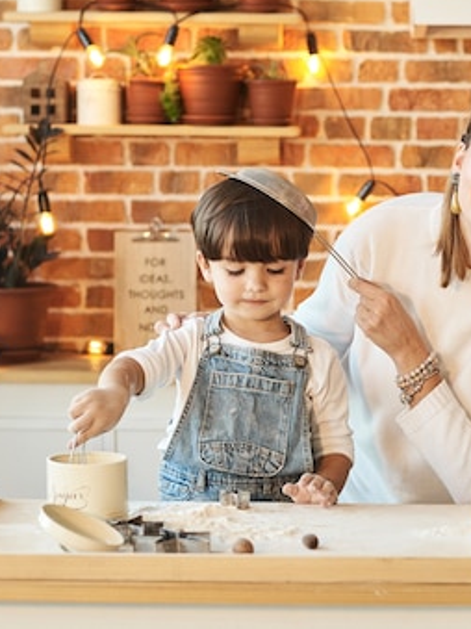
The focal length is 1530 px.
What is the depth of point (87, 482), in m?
2.18
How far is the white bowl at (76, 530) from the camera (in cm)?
204.3
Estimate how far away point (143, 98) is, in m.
4.46
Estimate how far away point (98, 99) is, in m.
4.44
